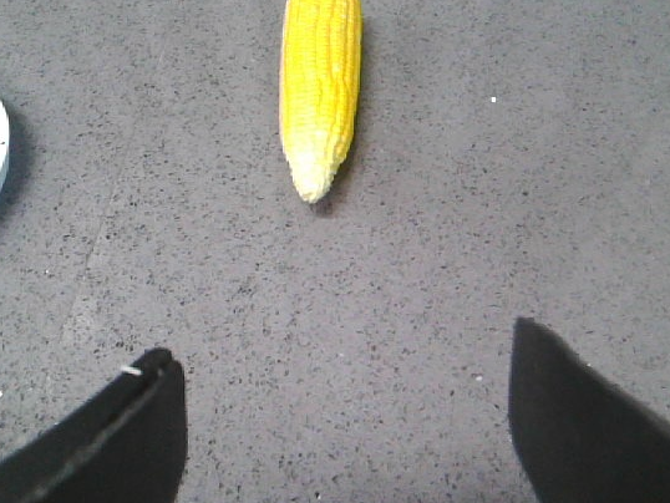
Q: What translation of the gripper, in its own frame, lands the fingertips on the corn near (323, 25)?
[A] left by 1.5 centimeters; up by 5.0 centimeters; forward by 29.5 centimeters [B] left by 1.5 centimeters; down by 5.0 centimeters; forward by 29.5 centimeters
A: [A] left by 1.5 centimeters; up by 5.0 centimeters; forward by 29.5 centimeters
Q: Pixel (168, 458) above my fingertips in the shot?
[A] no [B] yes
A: [A] no
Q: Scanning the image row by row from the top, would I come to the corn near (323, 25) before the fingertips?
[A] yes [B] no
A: [A] yes
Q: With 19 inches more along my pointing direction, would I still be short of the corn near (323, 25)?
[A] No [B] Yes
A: [A] No
